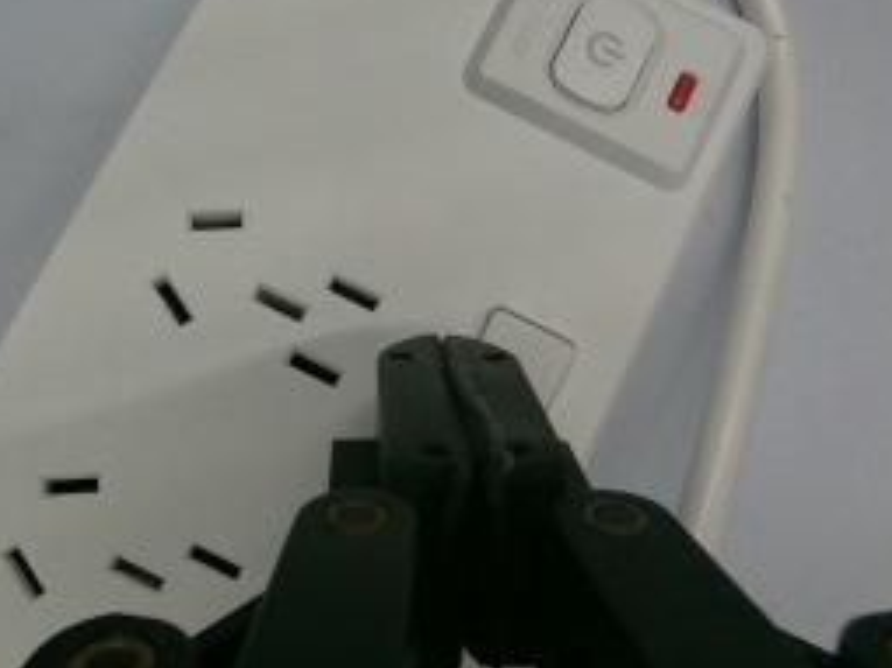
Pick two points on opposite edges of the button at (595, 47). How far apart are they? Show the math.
Physical size ≈ 1.3 cm
Opposite edges: (566, 33), (641, 70)
Apparent size = sqrt((641 - 566)^2 + (70 - 33)^2) = 84 px
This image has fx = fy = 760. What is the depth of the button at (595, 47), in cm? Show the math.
Depth = focal length * physical size / apparent size = 760 * 1.3 / 84 = 11.8 cm
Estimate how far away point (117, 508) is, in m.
0.108
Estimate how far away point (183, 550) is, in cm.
10.8
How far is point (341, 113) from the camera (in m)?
0.116
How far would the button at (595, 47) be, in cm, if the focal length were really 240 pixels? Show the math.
Depth = focal length * physical size / apparent size = 240 * 1.3 / 84 = 3.7 cm
